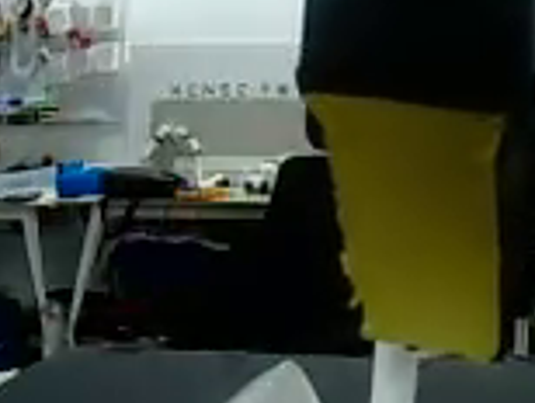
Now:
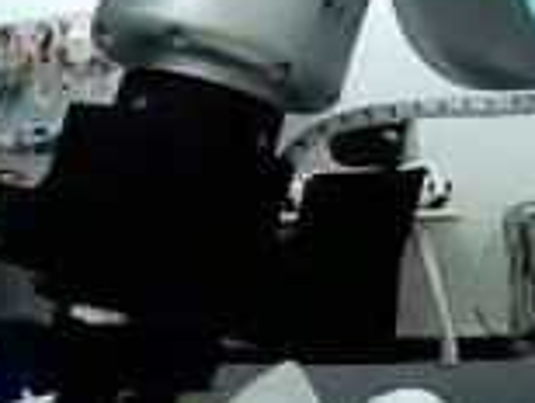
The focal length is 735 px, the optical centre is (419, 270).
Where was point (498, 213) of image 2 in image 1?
hidden
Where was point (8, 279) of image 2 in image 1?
out of view
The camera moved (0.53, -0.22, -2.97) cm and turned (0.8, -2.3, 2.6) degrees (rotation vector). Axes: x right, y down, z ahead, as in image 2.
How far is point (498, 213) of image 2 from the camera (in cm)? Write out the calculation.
Match in image 1: hidden, so can't triangulate
Estimated depth ≈ 307.1 cm
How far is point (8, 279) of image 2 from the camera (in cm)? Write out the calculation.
Match in image 1: out of view, so can't triangulate
Estimated depth ≈ 297.3 cm
